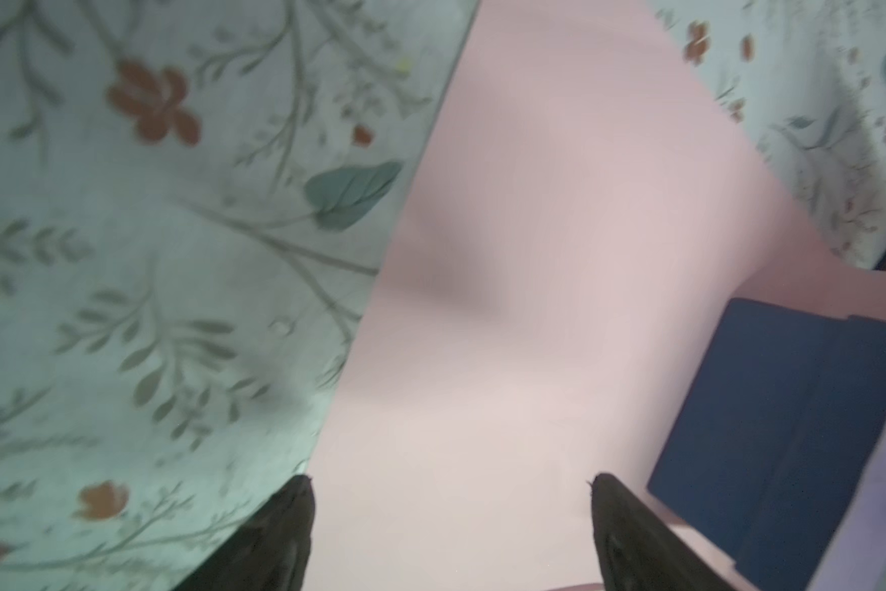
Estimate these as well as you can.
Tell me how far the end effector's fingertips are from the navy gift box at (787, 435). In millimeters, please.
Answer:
~175 mm
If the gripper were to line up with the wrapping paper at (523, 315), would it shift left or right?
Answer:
Right
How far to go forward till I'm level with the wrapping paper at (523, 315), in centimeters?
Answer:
~6.2 cm
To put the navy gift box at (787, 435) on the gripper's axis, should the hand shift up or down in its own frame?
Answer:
Down
